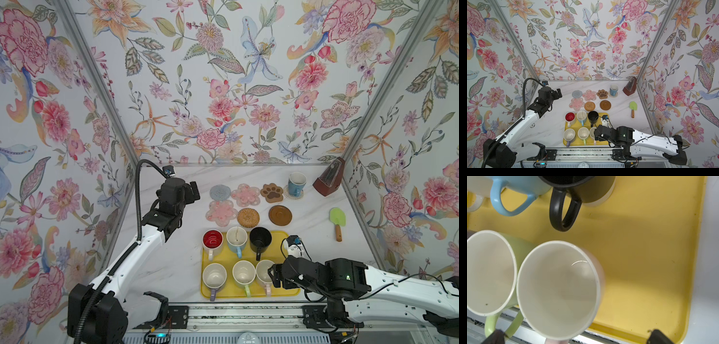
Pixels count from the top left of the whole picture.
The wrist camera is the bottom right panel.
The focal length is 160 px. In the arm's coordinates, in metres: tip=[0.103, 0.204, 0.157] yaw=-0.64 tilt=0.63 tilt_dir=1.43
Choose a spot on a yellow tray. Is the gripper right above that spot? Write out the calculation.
Yellow tray: pixel (651, 235)
Going straight down, the gripper lands at: (589, 316)
Error right in the picture ~ 0.059 m
Error up in the picture ~ 0.073 m
Picture right, in the arm's axes = (cos(yaw), sin(yaw)) = (cos(-0.64), sin(-0.64)) = (0.802, -0.597)
Picture up, in the arm's axes = (-sin(yaw), cos(yaw)) = (0.597, 0.802)
Move = error right * picture right + error up * picture up = 0.059 * (0.802, -0.597) + 0.073 * (0.597, 0.802) = (0.091, 0.023) m
Target = tip + move = (0.103, 0.204) + (0.091, 0.023) = (0.194, 0.227) m
Length of the move = sqrt(0.091**2 + 0.023**2) = 0.094 m
Lined up (within 0.02 m)? 0.094 >= 0.02, so no
